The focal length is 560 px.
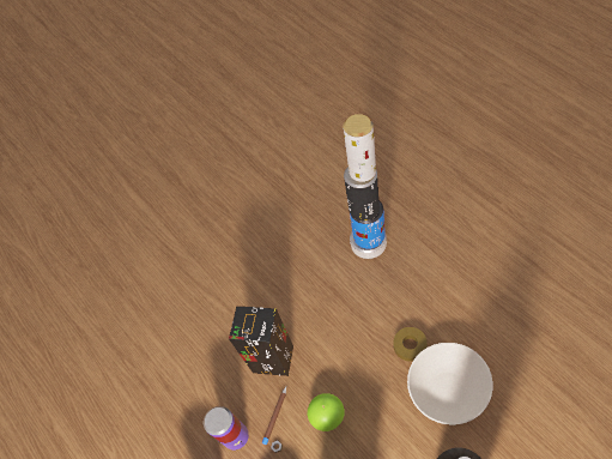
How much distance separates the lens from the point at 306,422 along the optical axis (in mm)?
1126

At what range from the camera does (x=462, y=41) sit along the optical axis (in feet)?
5.488

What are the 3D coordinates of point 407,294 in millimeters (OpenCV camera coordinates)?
(230, 146, 1248)

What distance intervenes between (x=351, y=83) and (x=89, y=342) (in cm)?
96.5

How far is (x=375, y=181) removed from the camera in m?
1.109

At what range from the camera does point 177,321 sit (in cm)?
129.9

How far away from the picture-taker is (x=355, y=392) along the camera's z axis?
1.143 metres

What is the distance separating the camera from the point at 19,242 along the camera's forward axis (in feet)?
4.889

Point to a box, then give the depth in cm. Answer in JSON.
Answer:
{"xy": [261, 340], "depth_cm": 103.2}

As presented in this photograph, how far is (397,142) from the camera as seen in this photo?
4.910 ft

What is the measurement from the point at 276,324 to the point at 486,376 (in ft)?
1.416

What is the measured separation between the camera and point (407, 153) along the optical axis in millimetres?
1469

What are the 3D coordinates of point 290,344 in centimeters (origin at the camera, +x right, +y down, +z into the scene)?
(-3.1, 24.4, 119.0)
